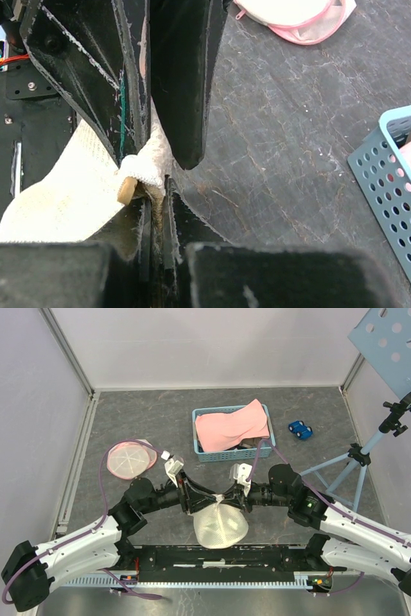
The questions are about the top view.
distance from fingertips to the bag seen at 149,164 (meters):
0.031
